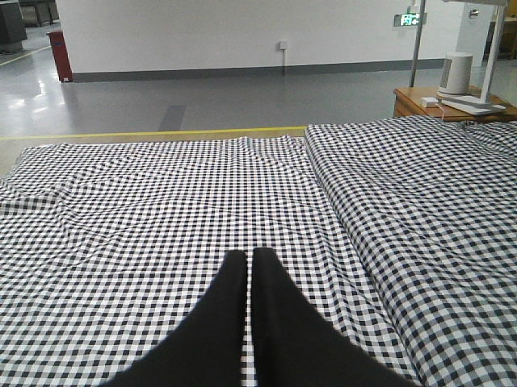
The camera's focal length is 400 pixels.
What depth would a depth sensor at the camera report for the white cylinder in cm? Format: JSON Answer: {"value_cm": 183}
Give the true size of the white cylinder along its longest axis. In cm, please. Format: JSON Answer: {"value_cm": 18}
